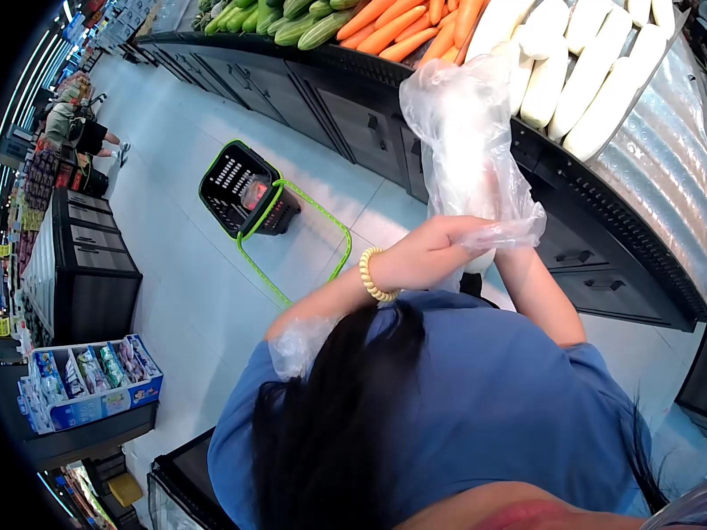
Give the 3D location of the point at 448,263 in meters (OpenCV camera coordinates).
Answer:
(0.081, -0.001, 0.223)

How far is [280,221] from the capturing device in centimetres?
140.6

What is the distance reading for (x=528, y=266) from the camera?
0.301 meters

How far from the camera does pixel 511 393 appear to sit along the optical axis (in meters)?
0.168

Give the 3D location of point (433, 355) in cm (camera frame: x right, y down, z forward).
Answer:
(6.5, 7.6, 21.2)

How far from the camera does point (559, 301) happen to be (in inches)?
11.25

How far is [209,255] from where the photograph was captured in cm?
171.4

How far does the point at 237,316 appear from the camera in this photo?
1731mm

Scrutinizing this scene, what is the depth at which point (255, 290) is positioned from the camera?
1637 mm

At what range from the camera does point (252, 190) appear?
148.2cm

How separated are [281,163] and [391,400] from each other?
1.689 m

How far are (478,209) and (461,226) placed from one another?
0.041 m

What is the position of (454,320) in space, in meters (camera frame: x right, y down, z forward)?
(0.101, 0.057, 0.258)

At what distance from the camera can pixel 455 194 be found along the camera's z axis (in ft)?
0.843

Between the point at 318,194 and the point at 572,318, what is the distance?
144.3 centimetres
